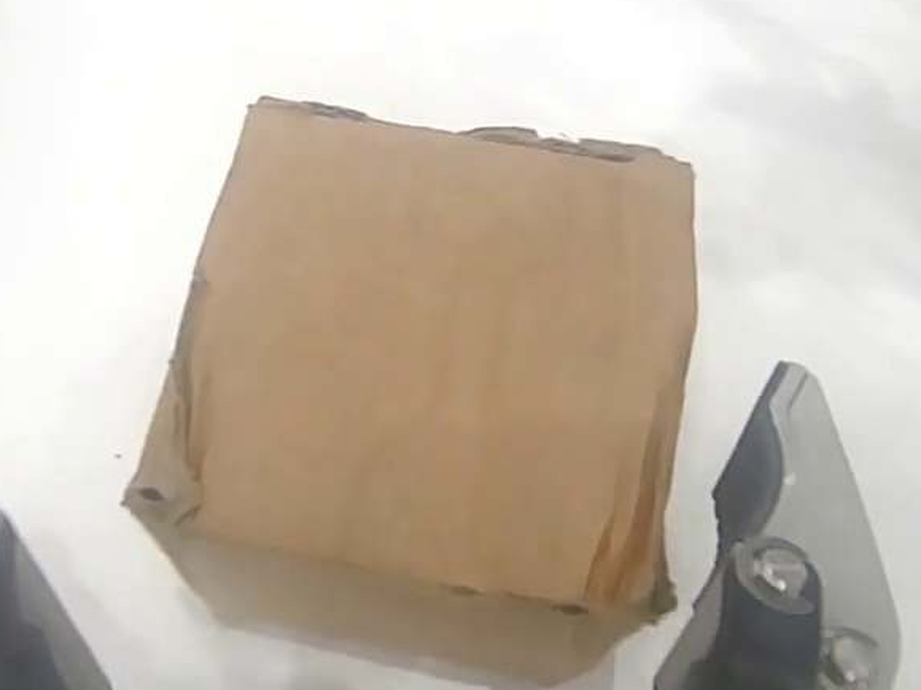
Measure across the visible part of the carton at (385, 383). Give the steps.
Physical size ≈ 7.1 cm
Endpoints: (174, 353), (676, 426)
Size in the image = √((676 − 174)² + (426 − 353)²) = 507 px
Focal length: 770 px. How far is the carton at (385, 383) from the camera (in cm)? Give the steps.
Depth = focal length × physical size / size in the image = 770 × 7.1 / 507 = 10.8 cm
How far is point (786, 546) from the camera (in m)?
0.087
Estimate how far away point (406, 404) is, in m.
0.105
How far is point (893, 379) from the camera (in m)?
0.205
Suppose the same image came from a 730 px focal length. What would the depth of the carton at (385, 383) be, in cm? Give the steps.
Depth = focal length × physical size / size in the image = 730 × 7.1 / 507 = 10.2 cm
